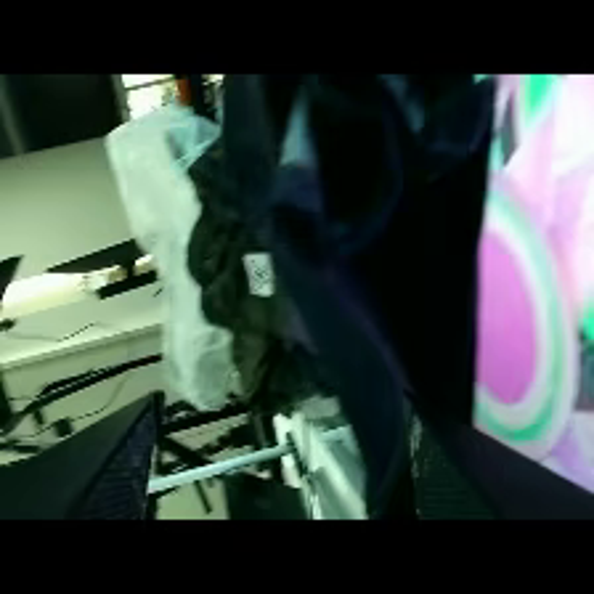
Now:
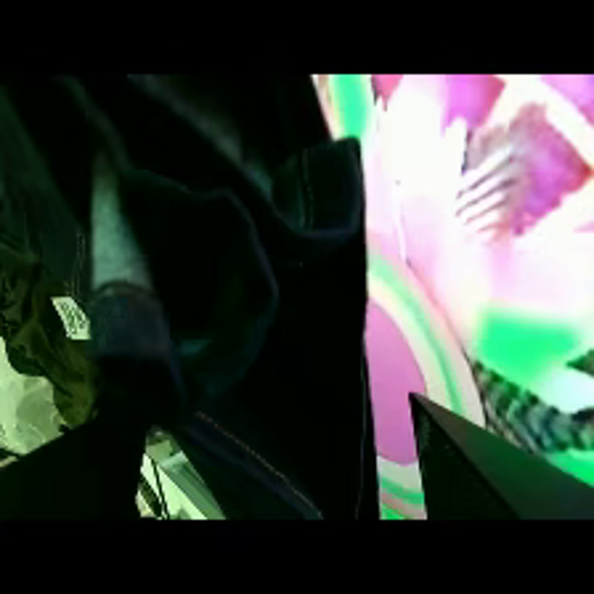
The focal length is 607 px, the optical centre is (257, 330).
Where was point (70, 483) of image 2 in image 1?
on the gripper
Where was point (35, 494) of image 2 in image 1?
on the gripper
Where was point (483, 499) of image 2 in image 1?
on the gripper
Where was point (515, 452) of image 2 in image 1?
on the gripper
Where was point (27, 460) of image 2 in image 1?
on the gripper
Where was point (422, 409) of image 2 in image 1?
on the gripper
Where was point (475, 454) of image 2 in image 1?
on the gripper
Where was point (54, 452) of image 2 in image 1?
on the gripper
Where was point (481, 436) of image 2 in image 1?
on the gripper
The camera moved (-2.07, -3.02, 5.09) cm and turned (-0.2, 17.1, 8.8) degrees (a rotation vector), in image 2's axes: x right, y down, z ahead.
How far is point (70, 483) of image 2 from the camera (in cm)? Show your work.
Match in image 1: it moves with the camera, so can't triangulate
Depth by eye ≈ 11.6 cm
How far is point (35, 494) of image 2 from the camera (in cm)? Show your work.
Match in image 1: it moves with the camera, so can't triangulate
Depth by eye ≈ 10.7 cm
